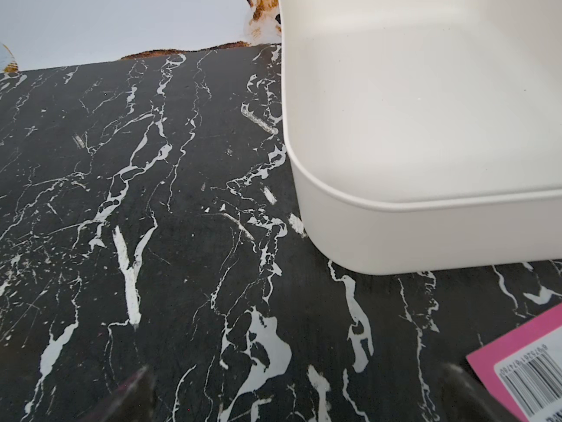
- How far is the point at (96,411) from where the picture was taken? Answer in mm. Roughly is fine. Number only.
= 72
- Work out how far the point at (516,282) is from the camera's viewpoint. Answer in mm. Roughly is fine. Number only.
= 165
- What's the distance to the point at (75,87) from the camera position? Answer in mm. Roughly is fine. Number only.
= 366
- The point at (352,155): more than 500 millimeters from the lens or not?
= no
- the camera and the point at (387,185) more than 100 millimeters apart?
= yes
